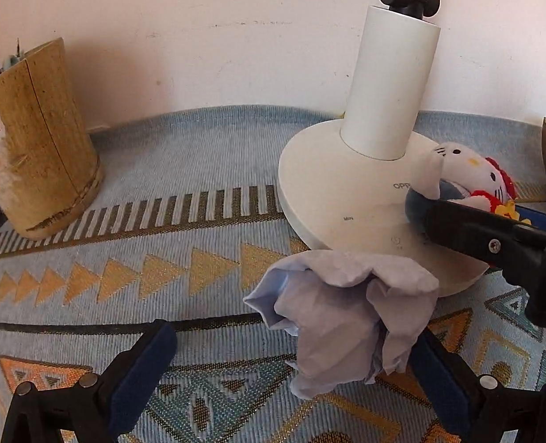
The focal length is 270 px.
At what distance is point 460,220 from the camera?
88 mm

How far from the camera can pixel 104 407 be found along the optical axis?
0.173ft

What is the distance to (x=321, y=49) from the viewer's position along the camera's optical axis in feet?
0.608

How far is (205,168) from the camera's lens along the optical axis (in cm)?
19.0

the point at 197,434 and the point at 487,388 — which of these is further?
the point at 197,434

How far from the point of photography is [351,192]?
0.150m

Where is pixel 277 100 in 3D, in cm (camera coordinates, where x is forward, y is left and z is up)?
(21.8, -0.3, 10.3)

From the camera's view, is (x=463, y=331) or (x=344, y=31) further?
(x=344, y=31)

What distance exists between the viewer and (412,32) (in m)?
0.106

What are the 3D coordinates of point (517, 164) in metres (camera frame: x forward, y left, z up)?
(0.231, -0.295, 0.080)

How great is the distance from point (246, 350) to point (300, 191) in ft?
0.284

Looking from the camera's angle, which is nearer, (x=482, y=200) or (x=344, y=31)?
(x=482, y=200)

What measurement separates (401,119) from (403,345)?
137mm

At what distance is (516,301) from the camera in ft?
0.385

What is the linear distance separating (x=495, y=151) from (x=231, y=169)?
0.299 metres

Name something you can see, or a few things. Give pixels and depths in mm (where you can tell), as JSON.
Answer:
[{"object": "lamp", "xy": [335, 197], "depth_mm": 148}, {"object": "crumpled pale paper", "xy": [344, 316], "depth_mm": 73}, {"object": "wooden pen cup", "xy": [34, 144]}, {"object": "patterned cloth", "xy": [211, 285], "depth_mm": 130}]

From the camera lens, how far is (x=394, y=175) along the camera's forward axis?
16.3 cm

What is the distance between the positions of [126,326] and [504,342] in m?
0.203
